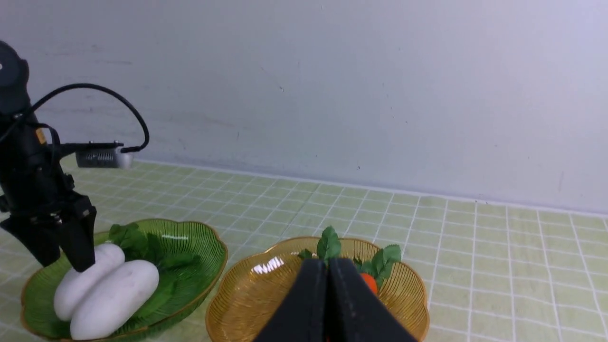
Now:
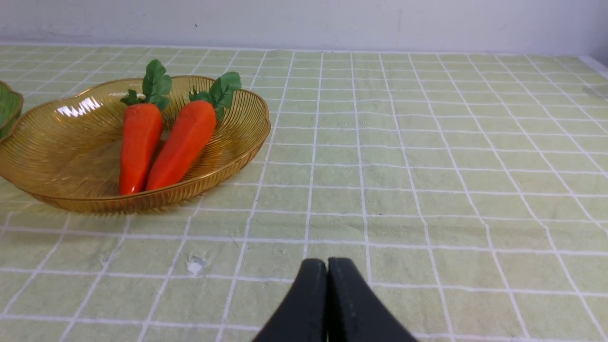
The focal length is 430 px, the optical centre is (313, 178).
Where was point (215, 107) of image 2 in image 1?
[377, 279]
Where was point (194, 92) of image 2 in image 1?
[360, 260]
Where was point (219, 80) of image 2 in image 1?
[382, 251]
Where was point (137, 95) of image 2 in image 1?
[312, 254]
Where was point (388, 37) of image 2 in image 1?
[549, 195]
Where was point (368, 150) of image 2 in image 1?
out of view
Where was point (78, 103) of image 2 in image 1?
[267, 261]
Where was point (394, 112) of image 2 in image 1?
[553, 299]
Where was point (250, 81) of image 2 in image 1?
[405, 235]
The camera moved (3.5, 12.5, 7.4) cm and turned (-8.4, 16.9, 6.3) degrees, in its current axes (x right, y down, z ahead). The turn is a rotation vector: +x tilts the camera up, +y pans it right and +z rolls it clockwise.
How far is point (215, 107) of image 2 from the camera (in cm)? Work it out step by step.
Match in image 1: (377, 279)
Lens distortion: small
Corrected for the turn = (377, 279) rotated by (8.4, -16.9, -6.3) degrees = (256, 213)
Parallax in y = 213 - 107 = 106 px
Pixels from centre = 213 - 178 = 35 px
Depth = (focal length * move down - pixels from centre * move ahead) / parallax = (430 * 12.5 - 35 * 7.4) / 106 = (5375 - 259) / 106 = 5116 / 106 = 48.3 cm
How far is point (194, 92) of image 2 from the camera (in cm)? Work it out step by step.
Match in image 1: (360, 260)
Lens distortion: small
Corrected for the turn = (360, 260) rotated by (8.4, -16.9, -6.3) degrees = (238, 198)
Parallax in y = 198 - 92 = 106 px
Pixels from centre = 198 - 178 = 20 px
Depth = (focal length * move down - pixels from centre * move ahead) / parallax = (430 * 12.5 - 20 * 7.4) / 106 = (5375 - 148) / 106 = 5227 / 106 = 49.3 cm
